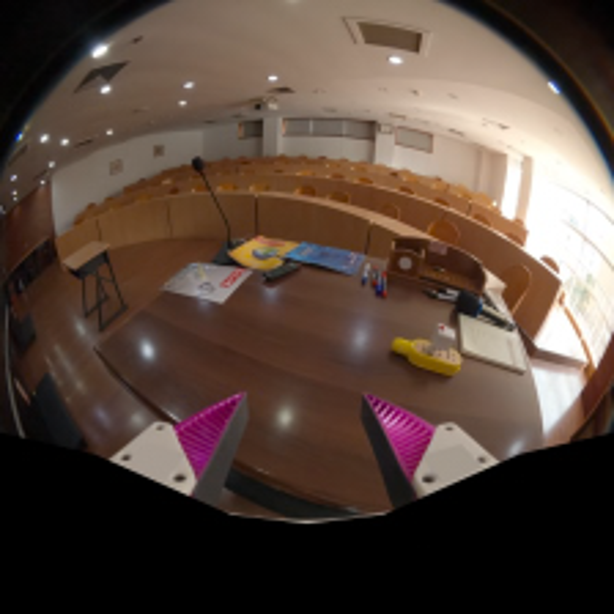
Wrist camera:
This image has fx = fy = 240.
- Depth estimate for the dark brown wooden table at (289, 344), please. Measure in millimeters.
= 560
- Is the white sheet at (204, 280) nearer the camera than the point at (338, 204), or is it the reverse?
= white sheet at (204, 280)
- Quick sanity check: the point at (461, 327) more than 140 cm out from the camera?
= no
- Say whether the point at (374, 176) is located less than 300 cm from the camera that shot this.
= no
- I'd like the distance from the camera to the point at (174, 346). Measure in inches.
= 20.5
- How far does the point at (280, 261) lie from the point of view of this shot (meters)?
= 0.893
